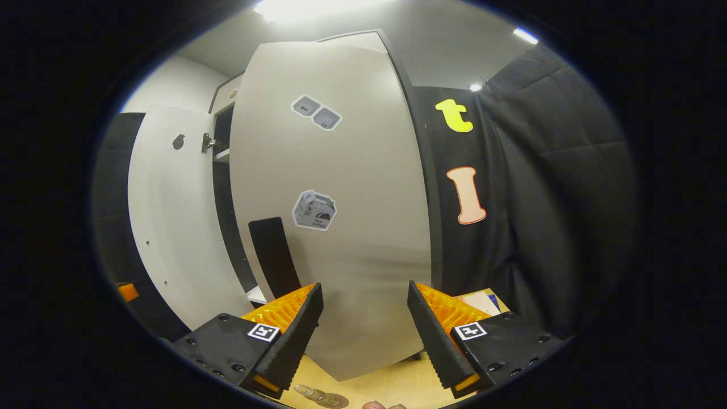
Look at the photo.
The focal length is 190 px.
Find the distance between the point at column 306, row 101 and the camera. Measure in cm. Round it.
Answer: 25cm
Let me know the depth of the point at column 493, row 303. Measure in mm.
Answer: 485mm
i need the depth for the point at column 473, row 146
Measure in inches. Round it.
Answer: 33in
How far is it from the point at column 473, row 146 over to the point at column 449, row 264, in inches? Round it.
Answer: 29in
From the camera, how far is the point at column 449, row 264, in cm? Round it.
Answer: 79cm
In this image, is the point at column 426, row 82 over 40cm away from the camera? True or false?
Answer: True
